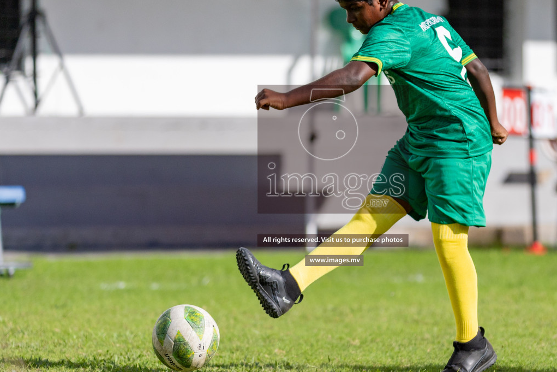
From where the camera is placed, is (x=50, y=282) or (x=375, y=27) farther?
(x=50, y=282)

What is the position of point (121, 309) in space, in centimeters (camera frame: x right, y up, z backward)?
(-100, -79, -1278)

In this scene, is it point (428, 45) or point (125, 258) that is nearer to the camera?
point (428, 45)

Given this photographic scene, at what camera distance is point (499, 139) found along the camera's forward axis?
8.96 m

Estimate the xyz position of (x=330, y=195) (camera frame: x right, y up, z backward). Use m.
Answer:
(0.54, -0.10, -20.90)

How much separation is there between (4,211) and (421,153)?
14.1 meters

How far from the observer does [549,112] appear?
20600 millimetres

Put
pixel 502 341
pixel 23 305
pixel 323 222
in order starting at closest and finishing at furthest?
1. pixel 502 341
2. pixel 23 305
3. pixel 323 222

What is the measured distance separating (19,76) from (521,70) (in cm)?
686

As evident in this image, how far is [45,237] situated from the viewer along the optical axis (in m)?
21.7

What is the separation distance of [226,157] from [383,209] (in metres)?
15.3

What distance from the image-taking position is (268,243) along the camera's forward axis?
22.2 meters

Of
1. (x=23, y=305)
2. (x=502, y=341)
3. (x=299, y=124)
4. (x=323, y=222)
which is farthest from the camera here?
(x=323, y=222)

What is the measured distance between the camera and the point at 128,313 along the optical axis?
12.4 meters

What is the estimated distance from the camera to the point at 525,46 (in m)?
27.0

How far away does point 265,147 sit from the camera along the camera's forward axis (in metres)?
20.9

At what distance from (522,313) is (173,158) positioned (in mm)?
11836

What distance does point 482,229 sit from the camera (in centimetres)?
2193

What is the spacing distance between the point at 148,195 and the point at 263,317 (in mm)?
10716

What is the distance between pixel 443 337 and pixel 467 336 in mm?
2125

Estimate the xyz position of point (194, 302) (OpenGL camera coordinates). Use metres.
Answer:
(-0.56, -0.78, -13.42)

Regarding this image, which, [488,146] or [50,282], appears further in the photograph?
[50,282]

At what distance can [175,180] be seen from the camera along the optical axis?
23.8 meters
